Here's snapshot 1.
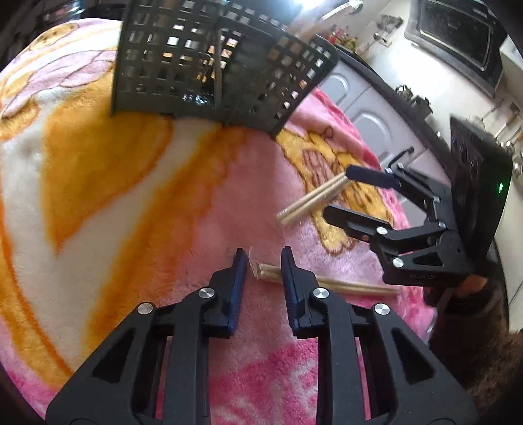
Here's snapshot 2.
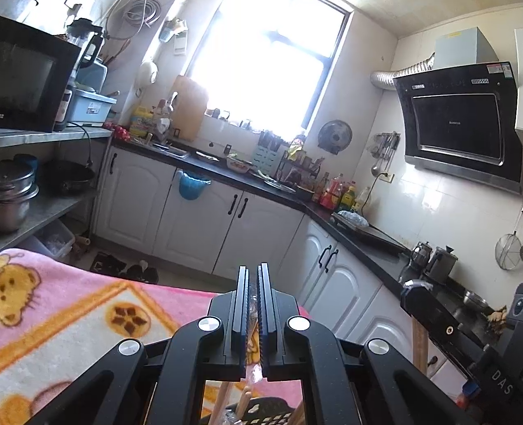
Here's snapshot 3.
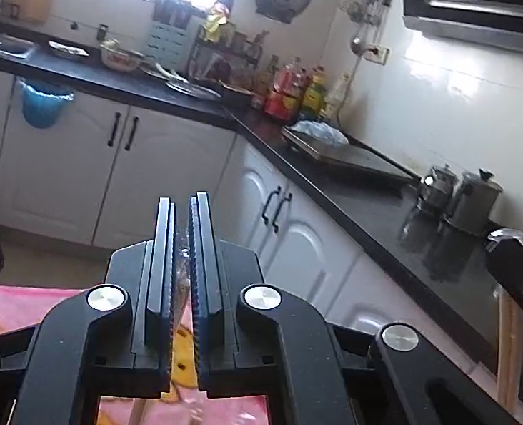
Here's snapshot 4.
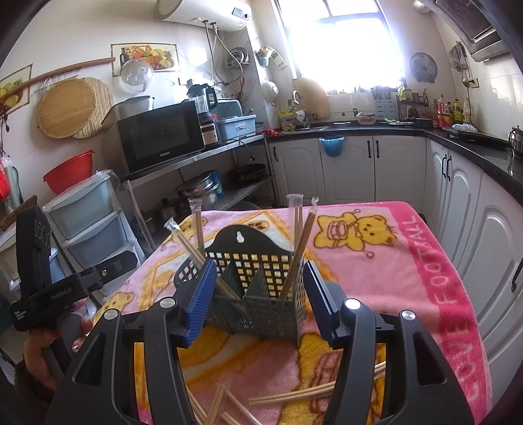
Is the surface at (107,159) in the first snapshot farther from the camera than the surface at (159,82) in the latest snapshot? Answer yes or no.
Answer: No.
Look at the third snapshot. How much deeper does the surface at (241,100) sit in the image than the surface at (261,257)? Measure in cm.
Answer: 50.8
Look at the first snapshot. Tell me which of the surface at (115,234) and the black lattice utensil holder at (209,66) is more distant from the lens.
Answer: black lattice utensil holder at (209,66)
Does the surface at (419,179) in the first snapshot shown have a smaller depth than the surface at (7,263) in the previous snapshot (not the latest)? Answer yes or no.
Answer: Yes.
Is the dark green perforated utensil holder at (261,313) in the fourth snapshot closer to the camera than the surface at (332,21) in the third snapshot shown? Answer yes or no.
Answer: Yes.
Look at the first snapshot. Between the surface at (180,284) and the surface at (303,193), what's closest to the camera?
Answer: surface at (180,284)
